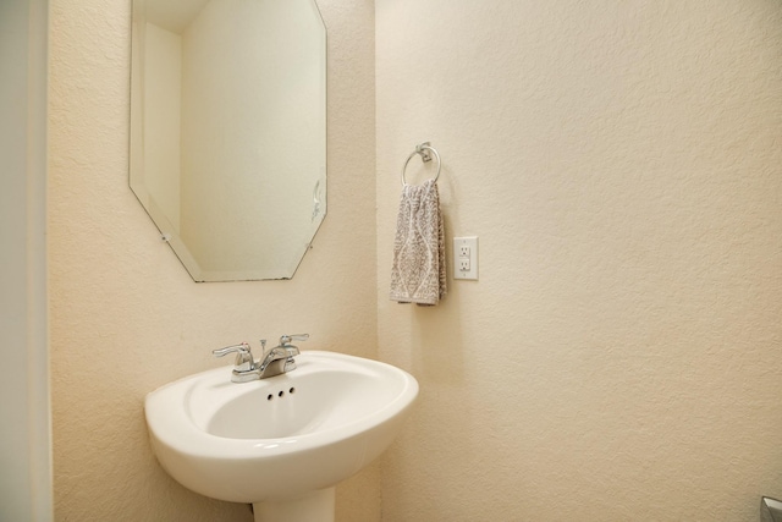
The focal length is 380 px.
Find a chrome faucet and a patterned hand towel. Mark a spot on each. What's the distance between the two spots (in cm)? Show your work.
Chrome faucet: pixel (266, 362), depth ≈ 93.1 cm
Patterned hand towel: pixel (419, 247), depth ≈ 112.0 cm
Offset in the image plane ≈ 48.3 cm
Depth offset = 112.0 - 93.1 = 18.9 cm
Distance = √(offset in the image plane² + depth offset²) = √(48.3² + 18.9²) = 51.9 cm
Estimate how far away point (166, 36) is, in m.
0.911
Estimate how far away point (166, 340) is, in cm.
87.8
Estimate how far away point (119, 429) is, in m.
0.804
